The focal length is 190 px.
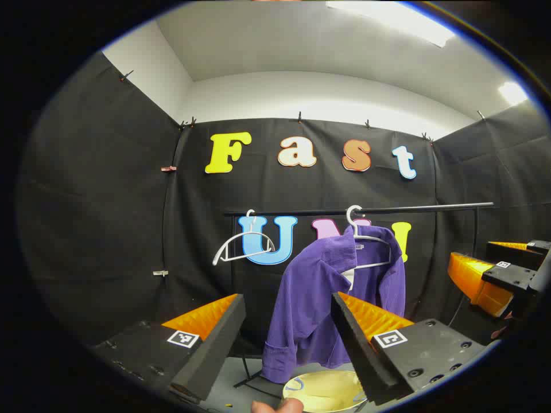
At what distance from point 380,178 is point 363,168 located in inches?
5.13

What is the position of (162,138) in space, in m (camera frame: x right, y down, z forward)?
(-0.733, -0.492, 0.937)

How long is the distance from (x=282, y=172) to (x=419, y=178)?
95.5cm

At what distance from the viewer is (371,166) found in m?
1.029

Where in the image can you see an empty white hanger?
[243, 245]

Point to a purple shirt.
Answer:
[317, 298]

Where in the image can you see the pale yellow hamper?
(322, 391)

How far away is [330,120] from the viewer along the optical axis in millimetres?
1126

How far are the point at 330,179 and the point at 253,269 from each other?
2.458 feet

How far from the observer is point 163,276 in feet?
3.026

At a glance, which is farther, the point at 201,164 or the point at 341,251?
the point at 201,164

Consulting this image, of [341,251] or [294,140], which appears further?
[294,140]

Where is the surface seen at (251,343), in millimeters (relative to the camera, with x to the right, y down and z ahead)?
(-191, 1083, 929)

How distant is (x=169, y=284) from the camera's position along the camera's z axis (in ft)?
3.073

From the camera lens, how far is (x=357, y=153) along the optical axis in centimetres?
104.7

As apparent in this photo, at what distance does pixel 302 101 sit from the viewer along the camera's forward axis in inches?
59.04

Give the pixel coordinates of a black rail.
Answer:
[380, 207]

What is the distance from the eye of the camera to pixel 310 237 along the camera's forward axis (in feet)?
3.269

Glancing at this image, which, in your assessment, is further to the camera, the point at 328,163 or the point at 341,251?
the point at 328,163

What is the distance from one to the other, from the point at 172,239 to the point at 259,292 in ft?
2.128

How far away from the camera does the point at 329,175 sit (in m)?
1.043
